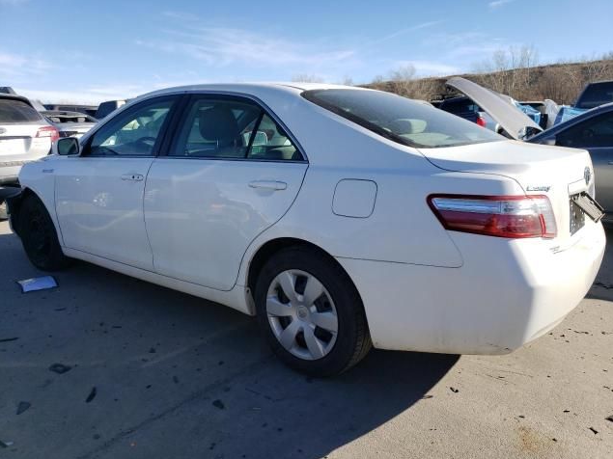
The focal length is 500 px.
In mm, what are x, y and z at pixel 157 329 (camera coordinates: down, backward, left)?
(700, -3507, 1041)

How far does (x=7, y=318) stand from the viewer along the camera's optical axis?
145 inches

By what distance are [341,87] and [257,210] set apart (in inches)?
43.3

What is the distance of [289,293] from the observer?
2.75 meters

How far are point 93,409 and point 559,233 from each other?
2.43 m

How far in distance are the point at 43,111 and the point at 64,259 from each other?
28.3 feet

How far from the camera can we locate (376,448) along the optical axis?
2248mm

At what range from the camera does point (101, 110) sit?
59.1ft

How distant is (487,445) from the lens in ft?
7.35

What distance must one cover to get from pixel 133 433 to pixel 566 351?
2526 mm

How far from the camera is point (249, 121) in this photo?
3.02m

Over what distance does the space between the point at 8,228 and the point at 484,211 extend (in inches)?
258

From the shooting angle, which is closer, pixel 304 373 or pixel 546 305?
pixel 546 305

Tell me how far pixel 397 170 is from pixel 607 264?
3413mm

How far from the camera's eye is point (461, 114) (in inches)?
545

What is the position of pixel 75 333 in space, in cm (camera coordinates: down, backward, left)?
(71, -344, 159)

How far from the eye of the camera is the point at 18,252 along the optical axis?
543 cm

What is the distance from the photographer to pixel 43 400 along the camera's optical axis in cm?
264

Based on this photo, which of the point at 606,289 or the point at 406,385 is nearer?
the point at 406,385

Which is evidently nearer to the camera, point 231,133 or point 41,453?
point 41,453

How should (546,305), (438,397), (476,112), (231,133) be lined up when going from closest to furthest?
(546,305)
(438,397)
(231,133)
(476,112)

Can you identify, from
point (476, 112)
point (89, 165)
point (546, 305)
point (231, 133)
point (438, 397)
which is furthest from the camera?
point (476, 112)

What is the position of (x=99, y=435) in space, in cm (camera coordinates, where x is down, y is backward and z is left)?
(97, -236, 97)
